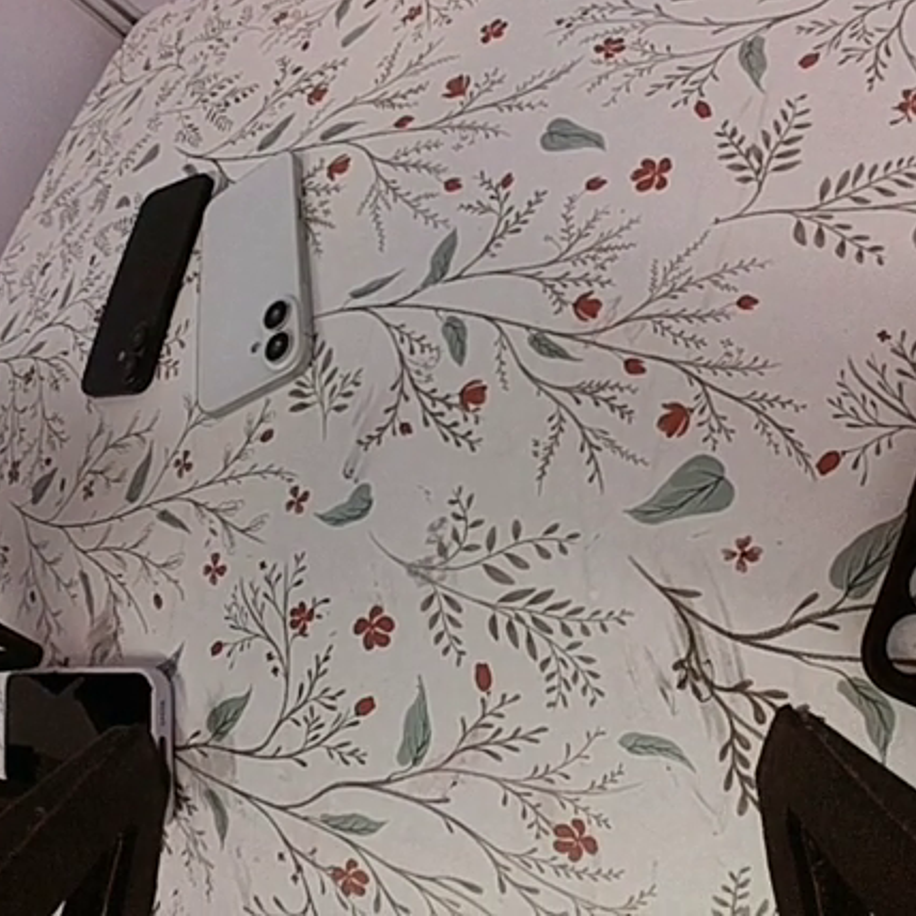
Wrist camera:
To centre the white phone located at (255, 334) in the frame, would a left or right pan of the camera help?
left
Suppose the image is mirrored so that its left and right trade places. Is the white phone located at (255, 334) then on the left or right side?
right
Which side of the photo is the black phone located at (135, 319) on, left or right?
left
